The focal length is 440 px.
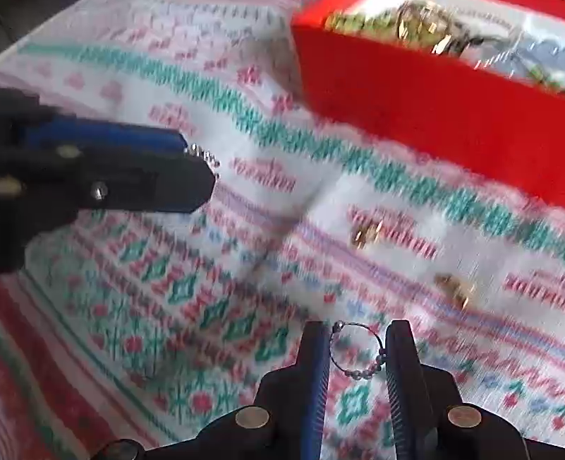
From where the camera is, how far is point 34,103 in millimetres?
135

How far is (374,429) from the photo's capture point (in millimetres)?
128

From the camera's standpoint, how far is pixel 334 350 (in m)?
0.148

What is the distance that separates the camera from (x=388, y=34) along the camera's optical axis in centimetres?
19.3

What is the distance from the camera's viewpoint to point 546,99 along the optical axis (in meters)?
0.126

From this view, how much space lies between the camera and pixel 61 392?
148mm

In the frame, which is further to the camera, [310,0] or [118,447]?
[310,0]

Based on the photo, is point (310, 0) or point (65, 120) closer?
point (65, 120)

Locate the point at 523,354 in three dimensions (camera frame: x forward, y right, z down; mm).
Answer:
(126, 80, 43)

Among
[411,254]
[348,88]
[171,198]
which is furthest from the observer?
[348,88]

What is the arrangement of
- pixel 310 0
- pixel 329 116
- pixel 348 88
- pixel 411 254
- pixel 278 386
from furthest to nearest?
1. pixel 310 0
2. pixel 329 116
3. pixel 348 88
4. pixel 411 254
5. pixel 278 386

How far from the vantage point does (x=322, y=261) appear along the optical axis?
168mm

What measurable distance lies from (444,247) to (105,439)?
147 mm

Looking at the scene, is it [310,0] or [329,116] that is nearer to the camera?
[329,116]

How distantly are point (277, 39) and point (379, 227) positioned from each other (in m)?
0.149

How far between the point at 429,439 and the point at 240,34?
261 millimetres

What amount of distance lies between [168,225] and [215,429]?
0.432ft

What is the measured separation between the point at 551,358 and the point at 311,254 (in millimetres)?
98

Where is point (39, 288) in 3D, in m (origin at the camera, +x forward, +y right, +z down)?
(0.179, -0.115, 0.027)

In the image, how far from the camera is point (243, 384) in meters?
0.141

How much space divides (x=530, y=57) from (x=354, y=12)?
9.5cm

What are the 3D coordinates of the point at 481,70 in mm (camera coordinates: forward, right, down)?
(138, 70, -58)

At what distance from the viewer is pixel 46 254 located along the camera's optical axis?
0.630ft
